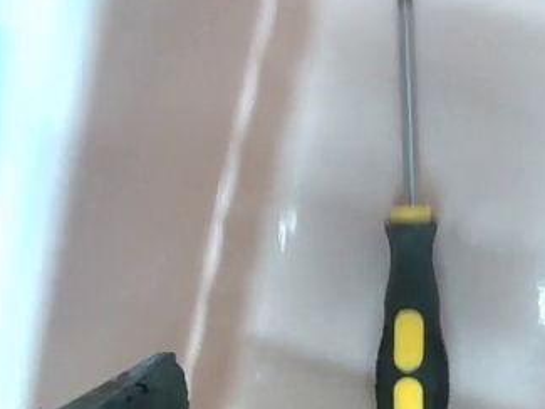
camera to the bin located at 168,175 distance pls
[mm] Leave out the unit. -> 339
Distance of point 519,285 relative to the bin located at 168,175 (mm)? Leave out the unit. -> 162
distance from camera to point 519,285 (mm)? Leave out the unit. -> 299
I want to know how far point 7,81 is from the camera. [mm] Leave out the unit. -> 356
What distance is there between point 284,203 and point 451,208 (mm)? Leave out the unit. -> 74
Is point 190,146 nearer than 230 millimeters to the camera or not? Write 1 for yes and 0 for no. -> 0
